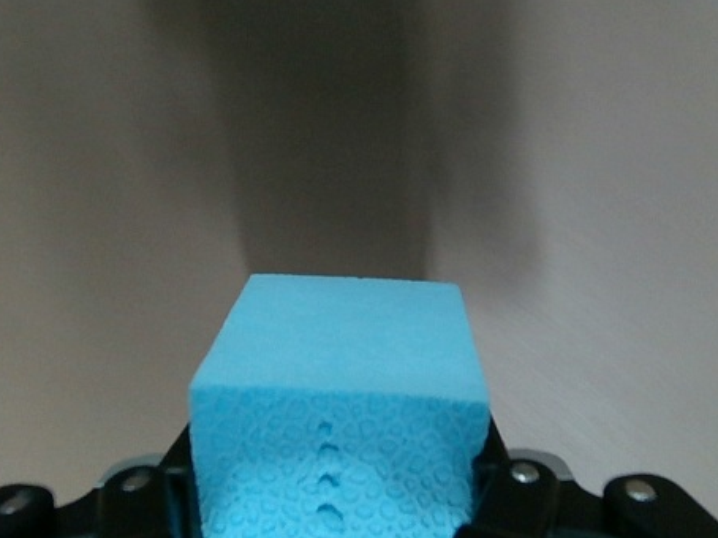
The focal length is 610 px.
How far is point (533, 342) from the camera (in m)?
0.220
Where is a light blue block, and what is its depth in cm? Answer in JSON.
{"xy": [339, 396], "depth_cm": 12.1}
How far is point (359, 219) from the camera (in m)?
0.224
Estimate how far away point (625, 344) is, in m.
0.216
